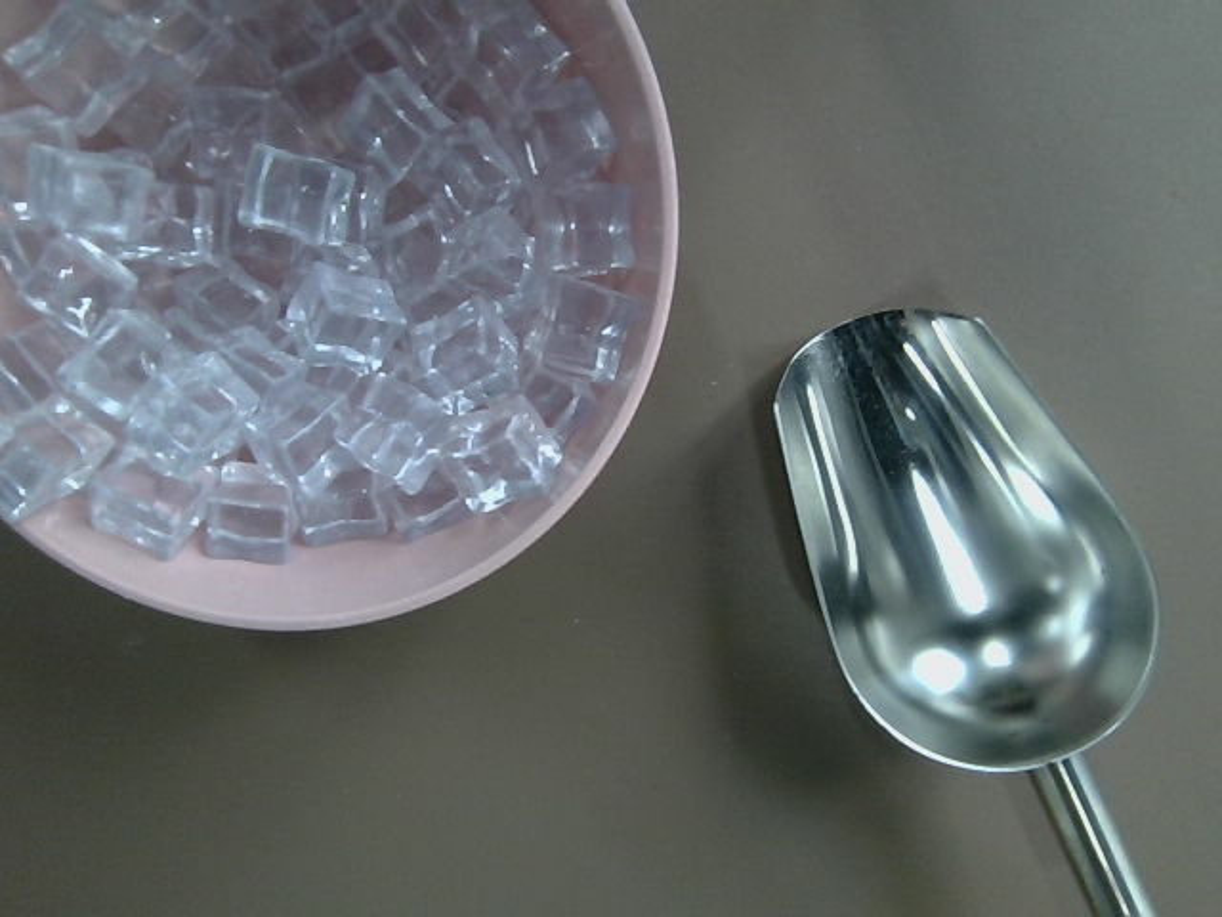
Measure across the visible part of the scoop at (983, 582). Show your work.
Physical size ≈ 17.5 cm
Endpoints: (903, 312), (1059, 834)
Size in pixels = √((1059 - 903)² + (834 - 312)²) = 545 px
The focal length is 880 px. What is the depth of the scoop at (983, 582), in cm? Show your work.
Depth = focal length × physical size / size in pixels = 880 × 17.5 / 545 = 28.3 cm
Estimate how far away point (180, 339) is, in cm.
25.8
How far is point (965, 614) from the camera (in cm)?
28.3
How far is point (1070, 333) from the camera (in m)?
0.297
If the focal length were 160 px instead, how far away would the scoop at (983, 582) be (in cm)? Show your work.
Depth = focal length × physical size / size in pixels = 160 × 17.5 / 545 = 5.1 cm
